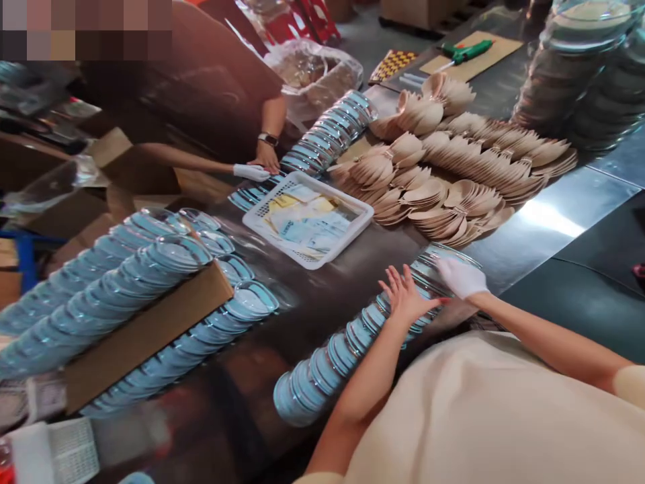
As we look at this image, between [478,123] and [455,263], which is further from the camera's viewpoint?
[478,123]

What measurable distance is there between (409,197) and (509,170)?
0.980 feet

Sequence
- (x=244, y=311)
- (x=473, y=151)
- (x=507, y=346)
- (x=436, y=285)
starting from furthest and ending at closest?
(x=244, y=311) → (x=473, y=151) → (x=436, y=285) → (x=507, y=346)

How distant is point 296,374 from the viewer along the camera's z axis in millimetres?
592

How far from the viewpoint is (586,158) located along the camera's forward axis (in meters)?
0.428

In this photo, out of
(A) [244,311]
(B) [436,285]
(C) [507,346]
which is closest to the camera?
(C) [507,346]

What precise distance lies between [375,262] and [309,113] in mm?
1651

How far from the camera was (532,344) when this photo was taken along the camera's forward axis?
252 mm

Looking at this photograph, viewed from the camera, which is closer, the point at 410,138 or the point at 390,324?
the point at 390,324

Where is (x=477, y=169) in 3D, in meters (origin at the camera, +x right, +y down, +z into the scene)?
(0.435, -0.280, 0.517)

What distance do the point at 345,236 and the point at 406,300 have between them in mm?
315

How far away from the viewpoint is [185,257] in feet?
2.937

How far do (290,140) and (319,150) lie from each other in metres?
0.195

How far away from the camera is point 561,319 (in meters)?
0.967

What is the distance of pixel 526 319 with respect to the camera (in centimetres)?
26.4

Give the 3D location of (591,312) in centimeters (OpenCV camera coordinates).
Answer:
(153.3, 55.5, 82.6)

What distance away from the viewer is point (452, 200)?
58.0 cm

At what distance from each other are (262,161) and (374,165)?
18.74 inches

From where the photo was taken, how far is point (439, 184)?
0.586 m

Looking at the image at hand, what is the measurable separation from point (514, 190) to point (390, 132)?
0.501 m

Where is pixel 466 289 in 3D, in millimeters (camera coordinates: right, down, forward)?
(278, 127, 361)

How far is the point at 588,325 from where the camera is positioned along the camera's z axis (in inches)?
34.59

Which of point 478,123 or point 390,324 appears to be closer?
point 390,324
